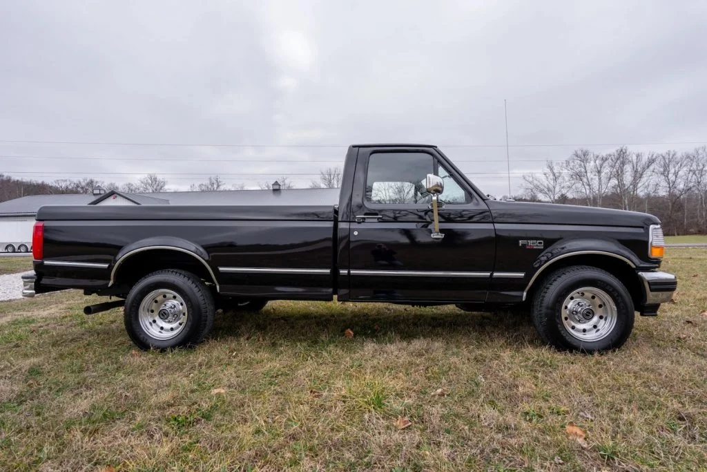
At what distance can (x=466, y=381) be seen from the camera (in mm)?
2592

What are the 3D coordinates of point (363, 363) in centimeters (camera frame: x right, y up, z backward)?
(8, -105, -290)

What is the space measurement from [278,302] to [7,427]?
3.51m

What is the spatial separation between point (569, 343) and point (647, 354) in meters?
0.62

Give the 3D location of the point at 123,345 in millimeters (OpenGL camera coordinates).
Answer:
(-2270, -1086, -3486)

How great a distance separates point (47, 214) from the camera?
3344 millimetres

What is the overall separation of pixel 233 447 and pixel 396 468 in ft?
2.86

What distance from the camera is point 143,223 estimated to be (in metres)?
3.30

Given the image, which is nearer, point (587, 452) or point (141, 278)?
point (587, 452)

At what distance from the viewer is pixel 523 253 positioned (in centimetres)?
313

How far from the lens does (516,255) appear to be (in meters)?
3.14

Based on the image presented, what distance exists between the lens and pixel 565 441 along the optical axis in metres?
1.90

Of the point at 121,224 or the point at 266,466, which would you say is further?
the point at 121,224

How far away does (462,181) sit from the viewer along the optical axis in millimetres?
3299

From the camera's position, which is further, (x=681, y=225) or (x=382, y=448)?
(x=681, y=225)

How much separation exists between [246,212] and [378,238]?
1.27m

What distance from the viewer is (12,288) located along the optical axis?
771 centimetres

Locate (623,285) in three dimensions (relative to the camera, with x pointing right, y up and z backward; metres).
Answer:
(2.44, -0.44, -3.19)

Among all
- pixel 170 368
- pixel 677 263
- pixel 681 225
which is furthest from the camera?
pixel 681 225

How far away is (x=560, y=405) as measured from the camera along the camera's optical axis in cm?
226

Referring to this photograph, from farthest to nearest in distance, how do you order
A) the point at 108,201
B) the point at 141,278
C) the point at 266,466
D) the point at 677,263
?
the point at 108,201 → the point at 677,263 → the point at 141,278 → the point at 266,466

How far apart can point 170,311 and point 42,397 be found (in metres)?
1.07

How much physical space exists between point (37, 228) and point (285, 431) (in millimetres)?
3150
